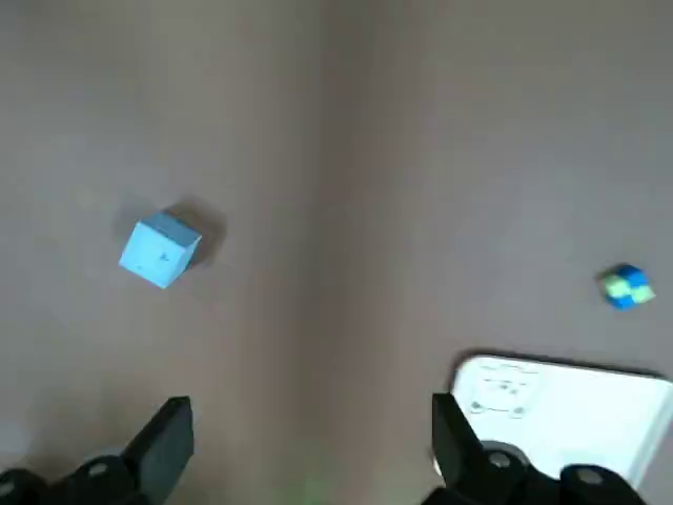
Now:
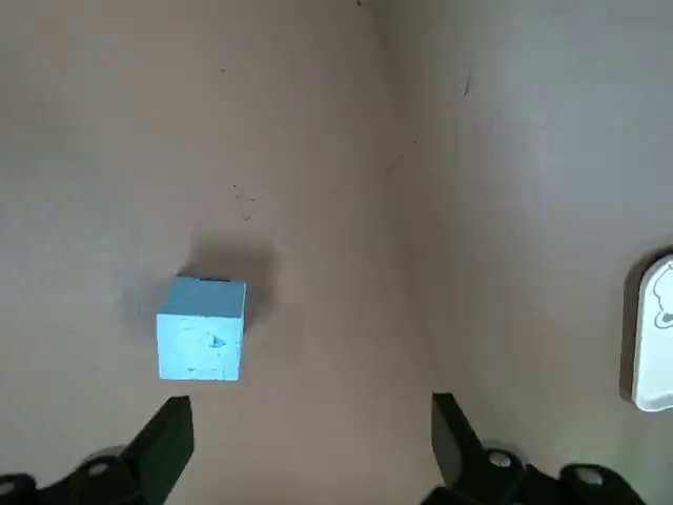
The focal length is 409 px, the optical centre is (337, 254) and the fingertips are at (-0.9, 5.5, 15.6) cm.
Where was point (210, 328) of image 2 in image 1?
[165, 247]
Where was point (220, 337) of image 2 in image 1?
[168, 255]
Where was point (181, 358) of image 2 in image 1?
[138, 257]
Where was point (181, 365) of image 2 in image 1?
[135, 262]
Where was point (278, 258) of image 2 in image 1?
[229, 229]
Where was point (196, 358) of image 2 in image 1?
[146, 261]
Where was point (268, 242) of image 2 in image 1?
[227, 216]
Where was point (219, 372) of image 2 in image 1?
[155, 278]
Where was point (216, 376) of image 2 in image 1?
[152, 279]
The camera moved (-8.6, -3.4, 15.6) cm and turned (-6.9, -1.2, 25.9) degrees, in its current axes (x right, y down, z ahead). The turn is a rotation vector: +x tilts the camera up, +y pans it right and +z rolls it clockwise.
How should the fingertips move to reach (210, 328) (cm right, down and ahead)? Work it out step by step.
In image 1: (165, 247)
Lens distortion: small
Corrected for the turn = (165, 247) rotated by (6.9, 1.2, -25.9) degrees = (178, 273)
Parallax in y = 273 − 328 = -55 px
Pixels from centre = 273 − 254 = 19 px
Depth = (focal length × move down − pixels from centre × move ahead) ÷ parallax = (409 × (-3.4) − 19 × 15.6) ÷ (-55) = (-1390.6 − 296.4) ÷ (-55) = -1687 ÷ (-55) = 30.7 cm
Right of the camera = (x − centre x) × depth ÷ focal length = (210 − 337) × 30.7 ÷ 409 = -9.5 cm
Down from the camera = (y − centre y) × depth ÷ focal length = (328 − 254) × 30.7 ÷ 409 = 5.6 cm
From the fingertips = (right, down, depth) − fingertips = (-9.5, 5.6, 30.7) − (-0.9, 5.5, 15.6) = (-8.6, 0.1, 15.1) cm
Between the fingers? no
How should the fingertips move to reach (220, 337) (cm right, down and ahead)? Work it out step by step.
In image 1: (168, 255)
Lens distortion: small
Corrected for the turn = (168, 255) rotated by (6.9, 1.2, -25.9) degrees = (185, 279)
Parallax in y = 279 − 337 = -58 px
Pixels from centre = 279 − 254 = 25 px
Depth = (focal length × move down − pixels from centre × move ahead) ÷ parallax = (409 × (-3.4) − 25 × 15.6) ÷ (-58) = (-1390.6 − 390) ÷ (-58) = -1780.6 ÷ (-58) = 30.7 cm
Right of the camera = (x − centre x) × depth ÷ focal length = (220 − 337) × 30.7 ÷ 409 = -8.8 cm
Down from the camera = (y − centre y) × depth ÷ focal length = (337 − 254) × 30.7 ÷ 409 = 6.2 cm
From the fingertips = (right, down, depth) − fingertips = (-8.8, 6.2, 30.7) − (-0.9, 5.5, 15.6) = (-7.9, 0.7, 15.1) cm
Between the fingers? no
